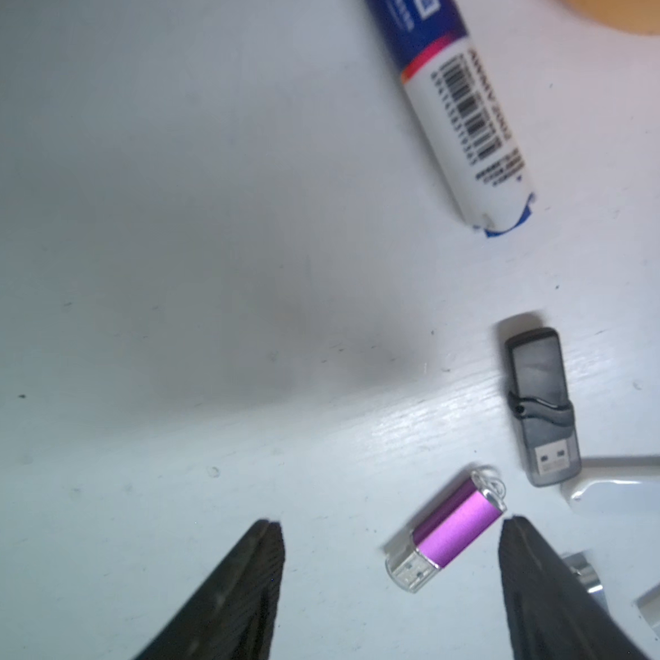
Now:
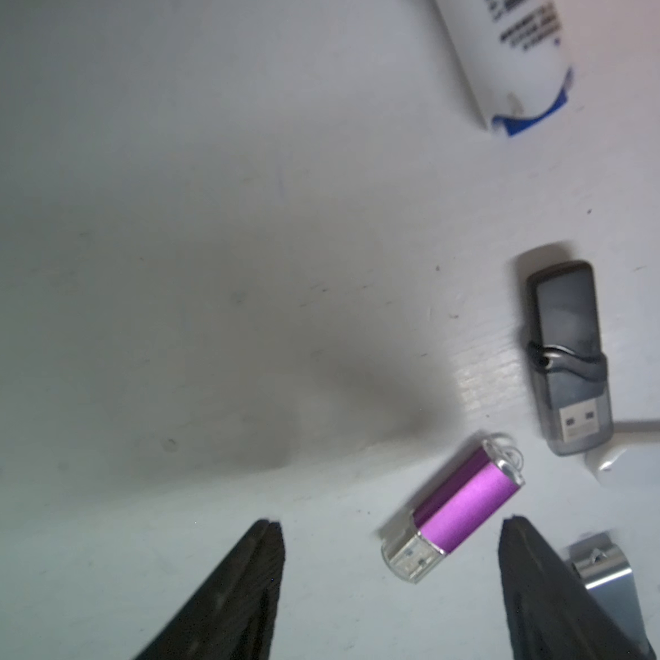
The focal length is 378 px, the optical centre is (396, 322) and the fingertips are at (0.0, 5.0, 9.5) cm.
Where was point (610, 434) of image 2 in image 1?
[579, 469]
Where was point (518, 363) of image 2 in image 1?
[501, 408]
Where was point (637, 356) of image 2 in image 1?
[602, 402]
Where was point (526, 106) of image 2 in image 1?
[497, 223]
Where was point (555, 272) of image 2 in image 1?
[527, 338]
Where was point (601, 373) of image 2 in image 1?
[569, 419]
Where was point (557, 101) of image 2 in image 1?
[523, 216]
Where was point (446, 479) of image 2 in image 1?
[440, 503]
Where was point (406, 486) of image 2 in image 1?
[406, 509]
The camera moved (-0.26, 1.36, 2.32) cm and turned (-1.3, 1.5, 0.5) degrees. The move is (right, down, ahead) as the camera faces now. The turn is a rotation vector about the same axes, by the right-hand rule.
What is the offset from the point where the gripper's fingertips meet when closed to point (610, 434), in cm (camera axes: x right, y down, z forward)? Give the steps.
Same point in image 1: (579, 469)
Lens distortion: small
Without the rotation = (579, 469) rotated by (1.3, -1.5, -0.5) degrees = (567, 456)
Parallax in x = 567 - 610 = -43 px
Pixels from centre = 567 - 396 = 171 px
Depth = (focal length · move right - pixels from centre · move ahead) / parallax = (378 · (-0.26) - 171 · 2.32) / (-43) = (-98.28 - 396.72) / (-43) = -495 / (-43) = 11.5 cm
Right of the camera ≈ 6.5 cm
Down from the camera ≈ 3.2 cm
From the fingertips = (right, down, depth) - fingertips = (6.5, 3.2, 11.5) - (0.0, 5.0, 9.5) = (6.5, -1.8, 2.0) cm
Between the fingers? no
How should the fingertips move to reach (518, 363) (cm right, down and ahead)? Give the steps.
Same point in image 1: (501, 408)
Lens distortion: small, but non-square pixels can throw off triangulation
Depth by eye ≈ 11.1 cm
Right of the camera = (x - centre x) · depth / focal length = (518 - 396) · 11.1 / 378 = 3.6 cm
Down from the camera = (y - centre y) · depth / focal length = (363 - 322) · 11.1 / 378 = 1.2 cm
From the fingertips = (right, down, depth) - fingertips = (3.6, 1.2, 11.1) - (0.0, 5.0, 9.5) = (3.6, -3.8, 1.6) cm
Between the fingers? no
